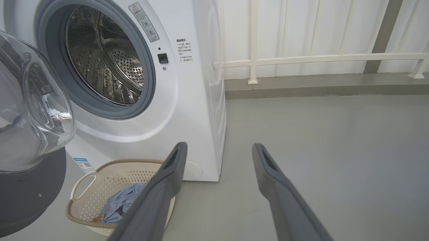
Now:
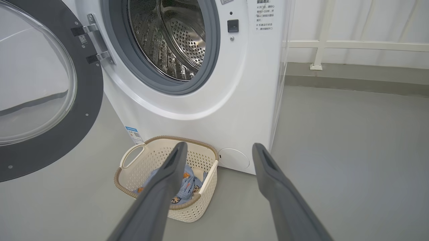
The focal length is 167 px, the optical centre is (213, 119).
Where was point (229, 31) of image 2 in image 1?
[160, 62]
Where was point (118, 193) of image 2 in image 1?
[70, 230]
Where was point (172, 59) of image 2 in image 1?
[118, 86]
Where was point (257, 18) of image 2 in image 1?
[179, 52]
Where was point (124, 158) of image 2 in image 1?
[74, 190]
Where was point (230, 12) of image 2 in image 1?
[159, 48]
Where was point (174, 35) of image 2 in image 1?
[118, 63]
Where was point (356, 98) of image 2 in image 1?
[286, 103]
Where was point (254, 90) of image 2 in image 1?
[189, 107]
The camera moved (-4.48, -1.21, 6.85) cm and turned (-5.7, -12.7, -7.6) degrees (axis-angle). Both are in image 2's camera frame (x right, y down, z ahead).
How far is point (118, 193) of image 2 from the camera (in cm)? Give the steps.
In image 1: (70, 230)
Lens distortion: too large to triangulate
Depth ~ 56.5 cm
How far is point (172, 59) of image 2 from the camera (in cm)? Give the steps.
In image 1: (118, 86)
Lens distortion: small
Without the rotation = (118, 86) rotated by (5.7, 12.7, 7.6) degrees = (166, 63)
Disparity in x = 166 - 172 = -6 px, too small to triangulate
Depth ~ 58.5 cm
